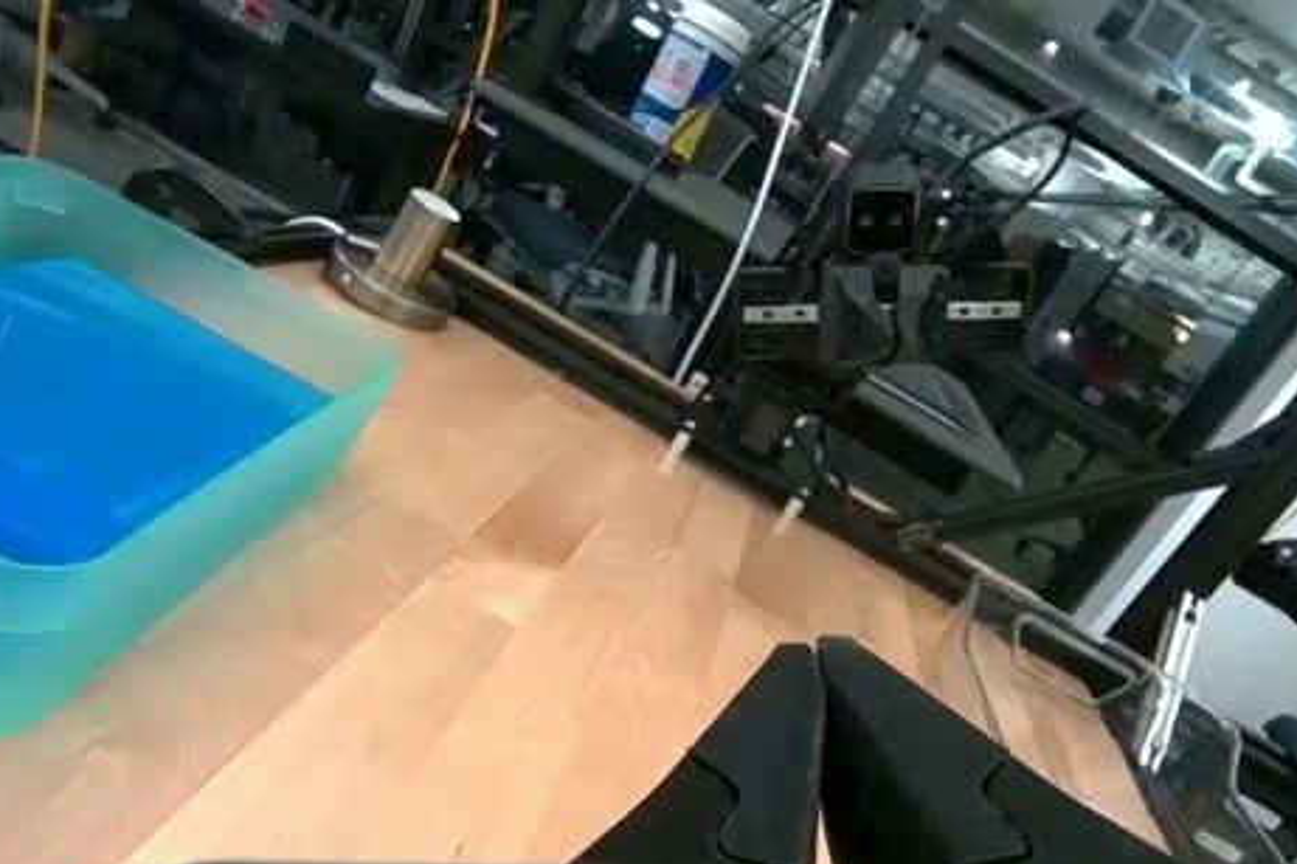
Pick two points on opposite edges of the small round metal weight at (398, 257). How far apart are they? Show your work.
Real size ≈ 7.3 cm
Endpoints: (333, 256), (435, 259)
Apparent size = sqrt((435 - 333)^2 + (259 - 256)^2) = 102 px
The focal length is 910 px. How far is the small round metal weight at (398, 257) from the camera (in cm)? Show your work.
Depth = focal length * real size / apparent size = 910 * 7.3 / 102 = 65.1 cm
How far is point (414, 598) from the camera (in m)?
0.399
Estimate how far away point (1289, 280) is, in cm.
353.3
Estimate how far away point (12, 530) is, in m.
0.274
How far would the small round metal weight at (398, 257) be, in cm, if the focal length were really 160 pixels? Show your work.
Depth = focal length * real size / apparent size = 160 * 7.3 / 102 = 11.5 cm
